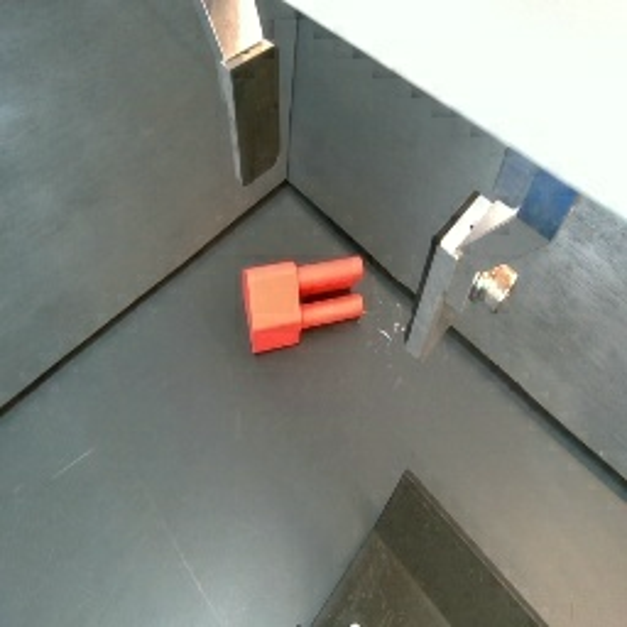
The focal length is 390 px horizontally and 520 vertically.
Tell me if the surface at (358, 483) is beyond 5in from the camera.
Yes.
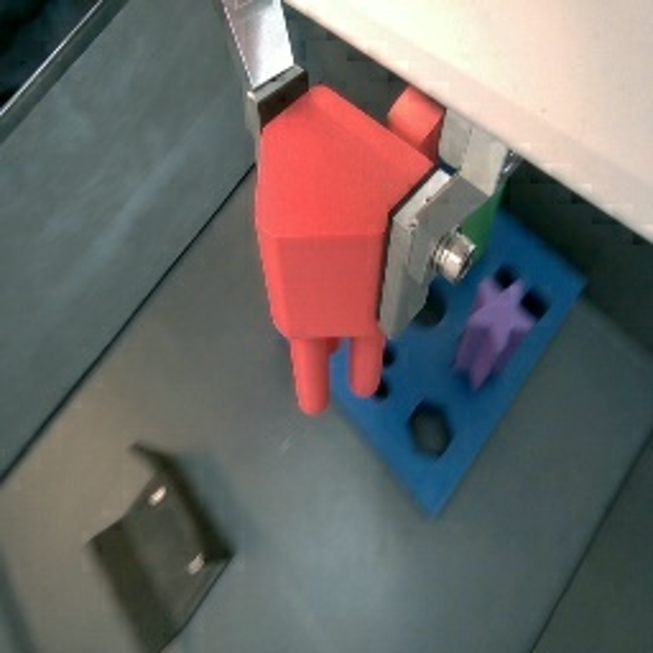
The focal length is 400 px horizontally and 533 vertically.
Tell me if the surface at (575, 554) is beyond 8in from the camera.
Yes.
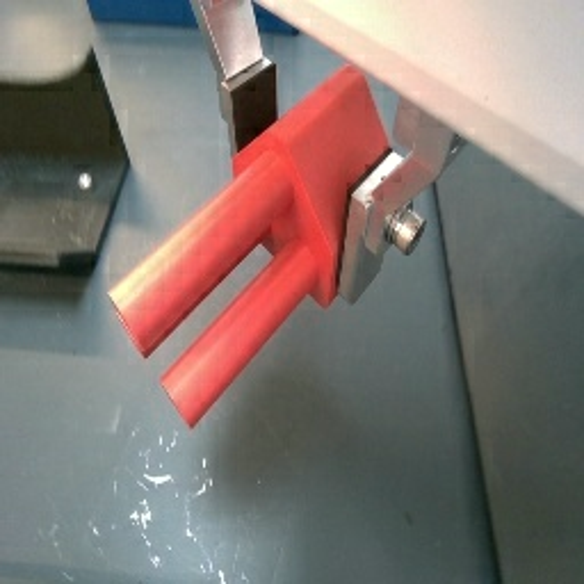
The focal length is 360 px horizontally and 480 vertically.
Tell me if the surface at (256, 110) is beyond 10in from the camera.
No.
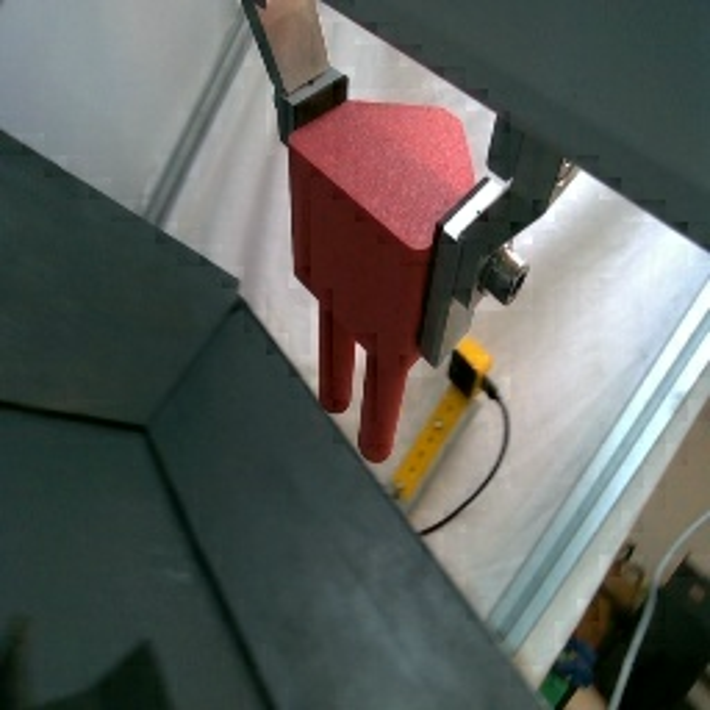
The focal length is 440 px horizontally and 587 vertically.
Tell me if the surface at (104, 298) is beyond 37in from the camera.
No.
